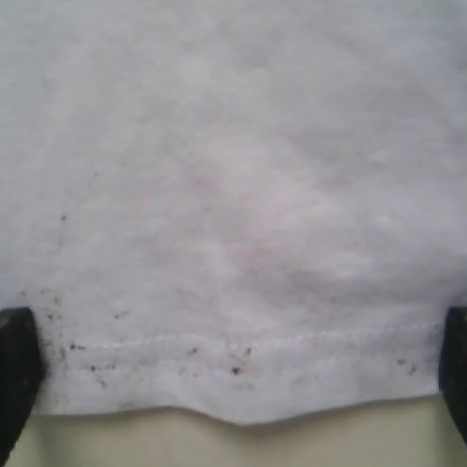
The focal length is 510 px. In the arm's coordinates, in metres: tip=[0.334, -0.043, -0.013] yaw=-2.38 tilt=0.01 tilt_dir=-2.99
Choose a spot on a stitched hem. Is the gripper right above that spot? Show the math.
Stitched hem: at (238, 357)
Going straight down, the gripper lands at: (242, 338)
Error right in the image ≈ -0.001 m
Error up in the image ≈ -0.005 m
Image right, in the arm's axes = (cos(yaw), sin(yaw)) = (cos(-2.38), sin(-2.38)) = (-0.724, -0.690)
Image up, in the arm's axes = (-sin(yaw), cos(yaw)) = (0.690, -0.724)
Move = error right × image right + error up × image up = -0.001 × (-0.724, -0.690) + (-0.005) × (0.690, -0.724) = (-0.003, 0.004) m
Goal = tip + move = (0.334, -0.043) + (-0.003, 0.004) = (0.331, -0.039) m
Length of the move = √((-0.003)² + 0.004²) = 0.005 m
Lined up (within 0.02 m)? 0.005 < 0.02, so yes
